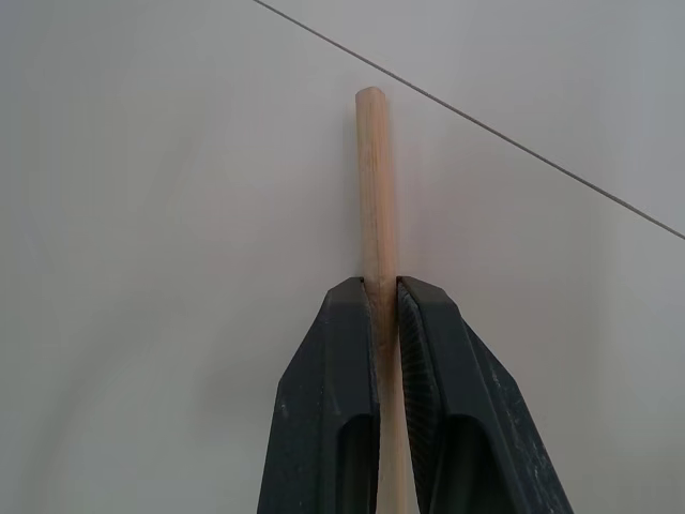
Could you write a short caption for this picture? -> A thin, light-coloured rod sits between two dark gripper jaws above a pale surface.
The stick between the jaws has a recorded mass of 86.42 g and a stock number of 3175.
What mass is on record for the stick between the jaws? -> 86.42 g
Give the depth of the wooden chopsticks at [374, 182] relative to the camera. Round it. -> about 10 cm
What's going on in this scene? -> Two black jaws reach in from the bottom of the view with a slim, light wood-coloured stick between them. Behind them is a plain, pale grey surface with soft shadows or reflections. A thin dark line runs diagonally across the upper right.
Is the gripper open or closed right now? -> Closed around a thin object
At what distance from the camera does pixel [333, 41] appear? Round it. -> about 13 cm
